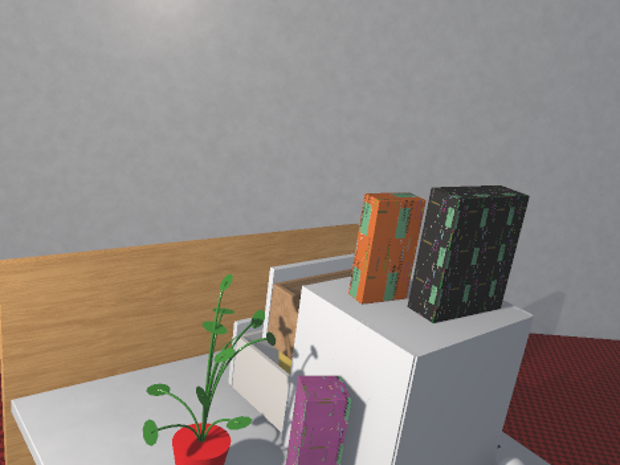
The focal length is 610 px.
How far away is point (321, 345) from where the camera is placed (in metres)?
0.997

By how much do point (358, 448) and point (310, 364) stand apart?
15.7 cm

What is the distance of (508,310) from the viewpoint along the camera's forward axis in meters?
1.032

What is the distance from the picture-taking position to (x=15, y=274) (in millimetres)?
1088

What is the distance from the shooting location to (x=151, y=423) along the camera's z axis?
0.904m

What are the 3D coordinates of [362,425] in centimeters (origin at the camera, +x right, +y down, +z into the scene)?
(8.2, 30.0, 93.8)

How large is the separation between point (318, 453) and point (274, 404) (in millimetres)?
235

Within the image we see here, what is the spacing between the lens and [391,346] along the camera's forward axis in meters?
0.871

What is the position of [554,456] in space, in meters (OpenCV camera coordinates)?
(1.071, 0.982, 2.597)

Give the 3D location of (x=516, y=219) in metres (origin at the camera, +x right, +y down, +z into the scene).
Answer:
(0.332, -0.021, 0.971)

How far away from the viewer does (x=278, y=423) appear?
1.141 m

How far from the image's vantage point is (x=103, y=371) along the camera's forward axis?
49.31 inches

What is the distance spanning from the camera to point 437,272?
929 millimetres

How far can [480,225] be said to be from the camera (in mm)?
927
